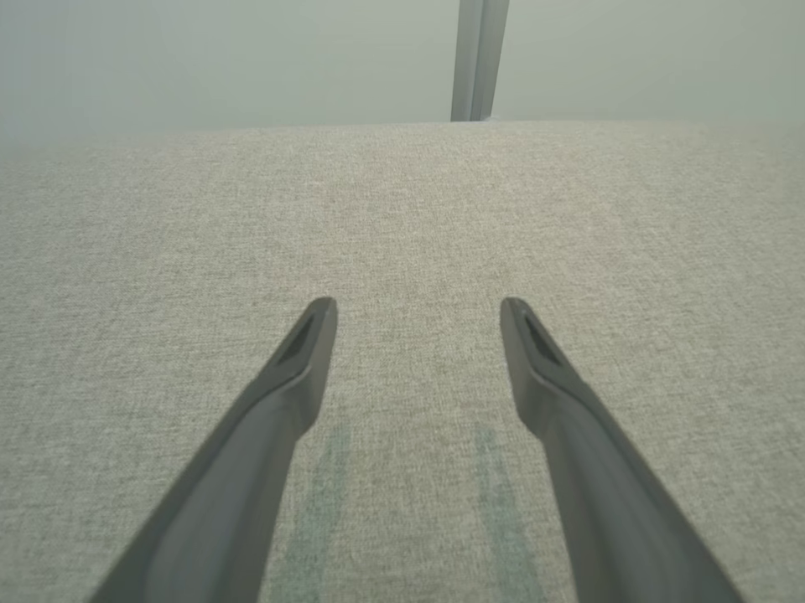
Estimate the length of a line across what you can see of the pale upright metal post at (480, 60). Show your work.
True size ≈ 6.7 cm
Edges: (454, 58), (499, 62)
Size in the image = √((499 - 454)² + (62 - 58)²) = 45 px
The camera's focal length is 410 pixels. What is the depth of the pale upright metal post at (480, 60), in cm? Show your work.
Depth = focal length · true size / size in the image = 410 · 6.7 / 45 = 61.0 cm
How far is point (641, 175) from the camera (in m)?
0.246
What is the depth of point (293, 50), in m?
0.533
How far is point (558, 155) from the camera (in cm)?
26.5
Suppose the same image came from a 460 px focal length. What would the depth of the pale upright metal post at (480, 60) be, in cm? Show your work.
Depth = focal length · true size / size in the image = 460 · 6.7 / 45 = 68.5 cm
